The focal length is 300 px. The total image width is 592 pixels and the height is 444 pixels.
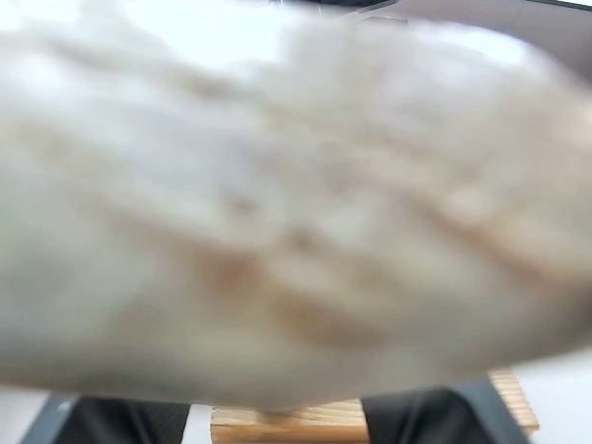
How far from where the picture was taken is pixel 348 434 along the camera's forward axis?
197 millimetres

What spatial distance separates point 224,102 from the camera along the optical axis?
6.1cm

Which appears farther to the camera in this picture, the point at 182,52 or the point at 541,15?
the point at 541,15

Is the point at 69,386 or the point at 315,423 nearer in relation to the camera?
the point at 69,386

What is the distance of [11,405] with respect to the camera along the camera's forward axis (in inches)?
7.71

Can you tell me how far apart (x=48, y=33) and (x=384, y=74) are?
0.075 m

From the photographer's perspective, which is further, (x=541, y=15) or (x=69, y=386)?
(x=541, y=15)

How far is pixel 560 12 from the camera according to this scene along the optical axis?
1.225m

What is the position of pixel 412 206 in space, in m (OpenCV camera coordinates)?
(0.020, -0.003, 0.053)

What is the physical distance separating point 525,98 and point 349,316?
0.064 m

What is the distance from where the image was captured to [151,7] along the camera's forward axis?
7.0 centimetres

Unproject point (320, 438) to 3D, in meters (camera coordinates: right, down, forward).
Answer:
(0.017, 0.146, 0.194)

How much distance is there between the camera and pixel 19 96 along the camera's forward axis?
0.174 ft

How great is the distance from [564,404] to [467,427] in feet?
0.998

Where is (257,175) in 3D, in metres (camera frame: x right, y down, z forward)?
(-0.007, -0.009, 0.054)

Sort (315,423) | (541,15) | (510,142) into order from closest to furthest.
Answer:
(510,142), (315,423), (541,15)

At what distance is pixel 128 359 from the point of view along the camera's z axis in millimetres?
48

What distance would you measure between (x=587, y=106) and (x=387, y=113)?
49 millimetres

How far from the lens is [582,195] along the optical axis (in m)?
0.061

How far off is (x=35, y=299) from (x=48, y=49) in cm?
5.1

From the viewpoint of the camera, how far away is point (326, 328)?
57 millimetres

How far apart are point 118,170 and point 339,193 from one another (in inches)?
1.53

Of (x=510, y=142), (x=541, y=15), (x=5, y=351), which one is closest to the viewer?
(x=5, y=351)
